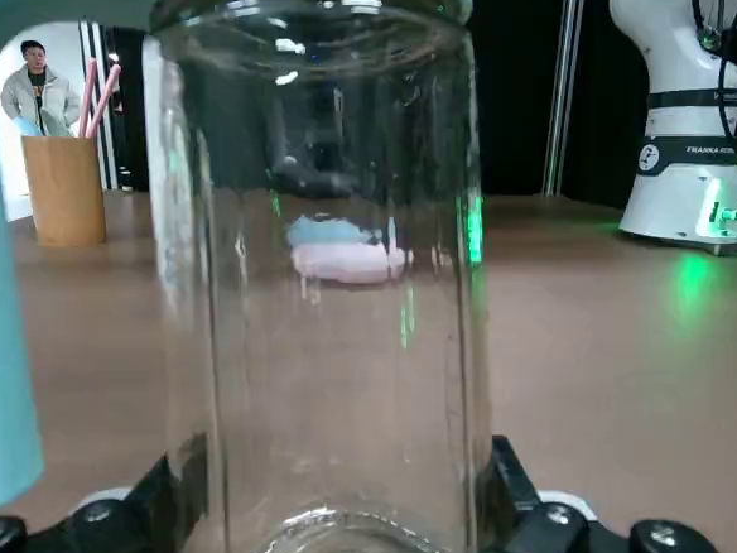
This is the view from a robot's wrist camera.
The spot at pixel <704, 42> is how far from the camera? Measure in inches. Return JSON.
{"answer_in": 25.0}
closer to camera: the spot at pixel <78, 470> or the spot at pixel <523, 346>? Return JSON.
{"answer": "spot at pixel <78, 470>"}
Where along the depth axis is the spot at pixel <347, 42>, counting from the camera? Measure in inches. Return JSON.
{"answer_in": 3.3}
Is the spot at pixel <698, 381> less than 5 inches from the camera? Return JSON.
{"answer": false}
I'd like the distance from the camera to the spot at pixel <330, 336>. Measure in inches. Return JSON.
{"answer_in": 3.8}
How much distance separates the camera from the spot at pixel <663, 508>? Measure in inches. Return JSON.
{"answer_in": 7.3}
